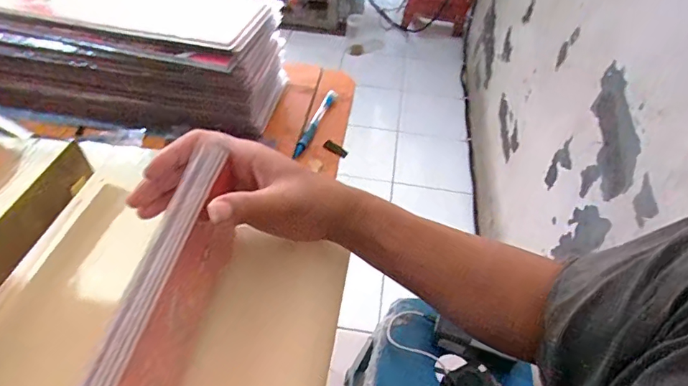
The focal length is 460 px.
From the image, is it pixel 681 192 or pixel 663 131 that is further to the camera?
pixel 663 131

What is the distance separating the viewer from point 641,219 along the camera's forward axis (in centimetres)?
65.8

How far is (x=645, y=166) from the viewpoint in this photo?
695mm

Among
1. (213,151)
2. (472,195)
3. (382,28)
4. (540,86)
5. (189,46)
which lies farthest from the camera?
(382,28)

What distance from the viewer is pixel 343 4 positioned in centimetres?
275.3

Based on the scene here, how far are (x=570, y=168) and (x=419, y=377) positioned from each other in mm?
529

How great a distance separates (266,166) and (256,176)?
0.43 inches

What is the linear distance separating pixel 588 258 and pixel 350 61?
2388 millimetres

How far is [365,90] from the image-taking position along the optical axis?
2.722m

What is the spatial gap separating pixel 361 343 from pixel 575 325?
949 millimetres

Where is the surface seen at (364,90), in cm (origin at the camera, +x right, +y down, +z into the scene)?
(12.1, -60.4, 272.4)

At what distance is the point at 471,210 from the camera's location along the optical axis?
1.706 meters

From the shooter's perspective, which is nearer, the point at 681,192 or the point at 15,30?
the point at 15,30

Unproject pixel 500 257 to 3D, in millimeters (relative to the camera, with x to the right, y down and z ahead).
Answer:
(150, 62, 442)

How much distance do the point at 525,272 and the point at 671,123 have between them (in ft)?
1.310

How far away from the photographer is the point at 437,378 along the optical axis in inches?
28.03

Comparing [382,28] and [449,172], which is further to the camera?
[382,28]

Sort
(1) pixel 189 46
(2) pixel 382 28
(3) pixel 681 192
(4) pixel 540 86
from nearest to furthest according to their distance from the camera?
(1) pixel 189 46 < (3) pixel 681 192 < (4) pixel 540 86 < (2) pixel 382 28

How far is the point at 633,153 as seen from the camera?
715 millimetres

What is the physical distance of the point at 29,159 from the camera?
0.499 metres

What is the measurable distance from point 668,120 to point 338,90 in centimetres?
46.7

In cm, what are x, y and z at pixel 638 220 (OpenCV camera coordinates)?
(42.4, 4.0, 66.6)

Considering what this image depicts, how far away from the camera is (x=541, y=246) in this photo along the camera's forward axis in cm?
101.8
